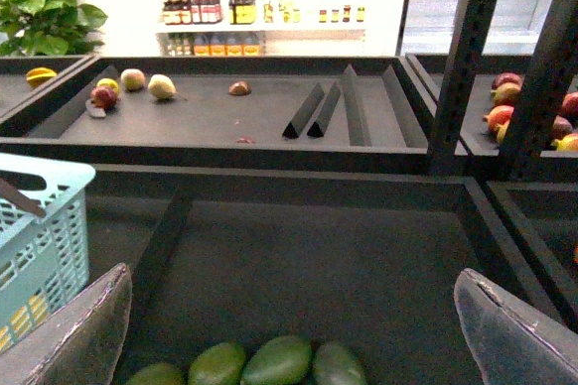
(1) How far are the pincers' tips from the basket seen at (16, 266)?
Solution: roughly 42.4 cm
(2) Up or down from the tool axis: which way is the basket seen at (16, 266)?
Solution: down
